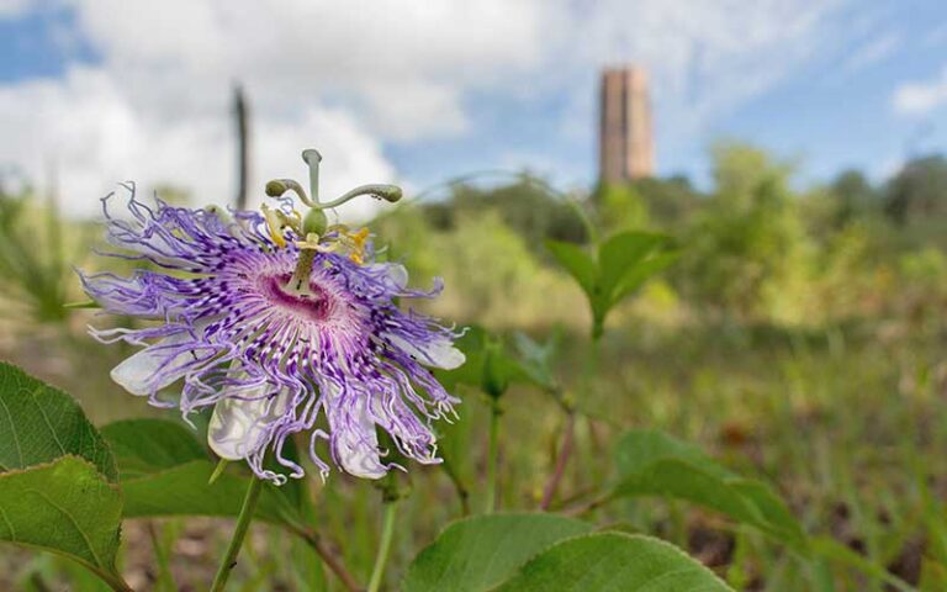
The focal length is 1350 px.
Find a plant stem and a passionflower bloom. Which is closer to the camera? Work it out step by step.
Plant stem: pixel (492, 458), depth ≈ 30.8 cm
Passionflower bloom: pixel (276, 332), depth ≈ 26.0 cm
Compare the depths: 26.0 < 30.8
Closer to the camera: passionflower bloom
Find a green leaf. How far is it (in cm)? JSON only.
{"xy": [186, 476], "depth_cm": 26.6}
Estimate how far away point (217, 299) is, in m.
0.26
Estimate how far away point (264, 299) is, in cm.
26.5
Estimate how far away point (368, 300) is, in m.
0.27
